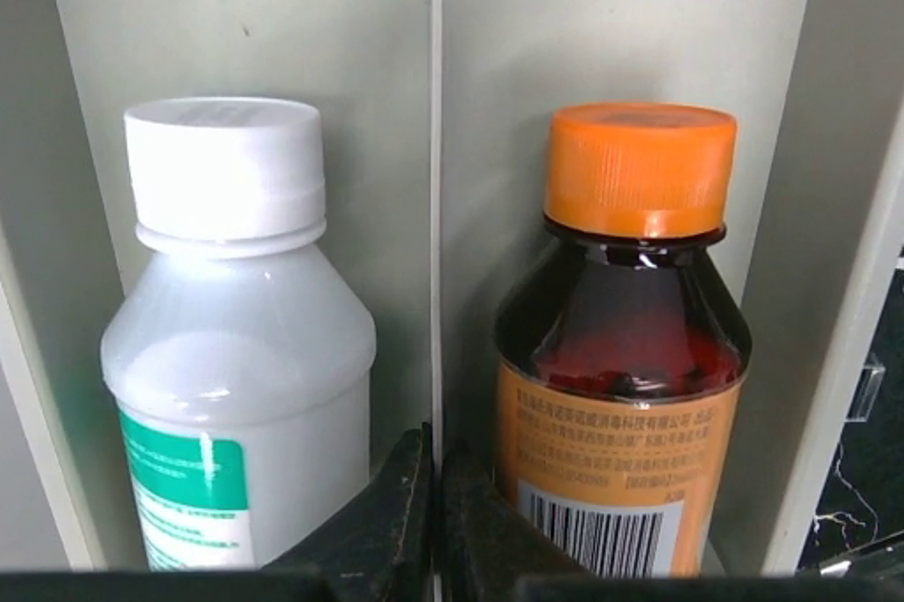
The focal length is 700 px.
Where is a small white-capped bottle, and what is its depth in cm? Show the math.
Pixel: (241, 345)
Opposite edges: (104, 335), (372, 329)
Size in the image = √((372 − 104)² + (335 − 329)²) = 268 px
Real size ≈ 4.4 cm
Distance from the camera = focal length × real size / size in the image = 700 × 4.4 / 268 = 11.5 cm
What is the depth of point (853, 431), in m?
0.30
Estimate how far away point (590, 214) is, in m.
0.10
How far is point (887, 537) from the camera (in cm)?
32.6
